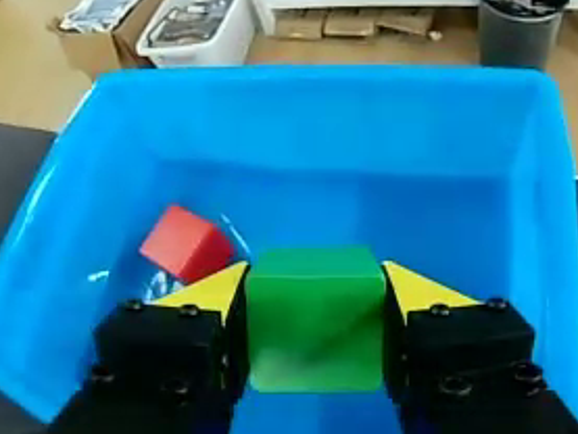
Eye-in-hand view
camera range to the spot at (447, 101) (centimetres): 16
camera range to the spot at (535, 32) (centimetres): 88
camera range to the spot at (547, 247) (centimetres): 12
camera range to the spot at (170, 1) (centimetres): 138
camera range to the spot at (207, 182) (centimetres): 25
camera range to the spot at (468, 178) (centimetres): 20
